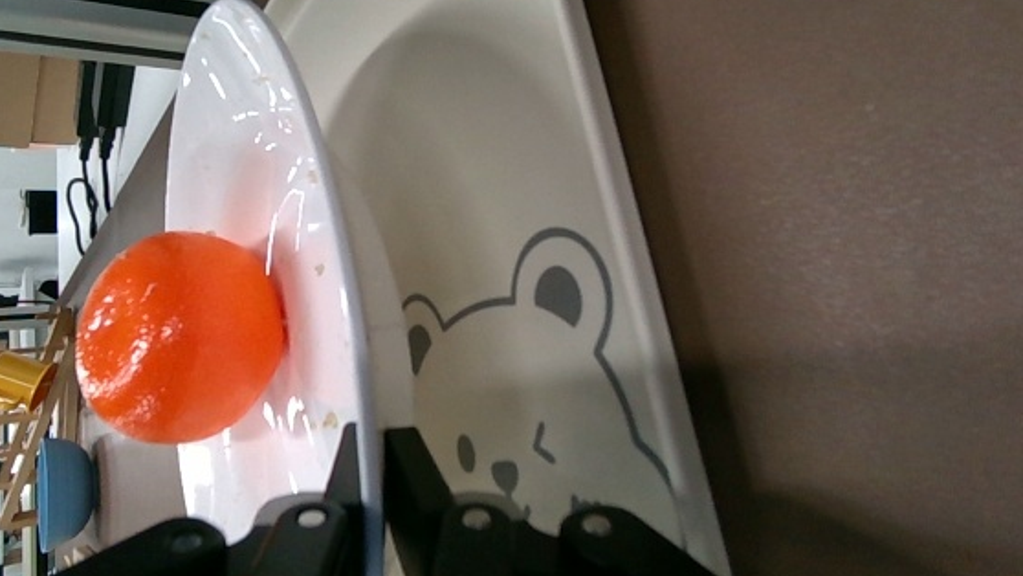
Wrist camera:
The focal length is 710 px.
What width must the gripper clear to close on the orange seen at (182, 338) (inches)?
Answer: My estimate is 2.8 in.
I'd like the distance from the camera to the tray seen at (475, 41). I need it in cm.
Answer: About 20.9 cm.
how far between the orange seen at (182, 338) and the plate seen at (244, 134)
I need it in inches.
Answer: Approximately 2.8 in.
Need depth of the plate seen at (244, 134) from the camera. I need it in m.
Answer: Roughly 0.249 m from the viewpoint.
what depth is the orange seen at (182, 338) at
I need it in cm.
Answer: Maybe 23.1 cm.
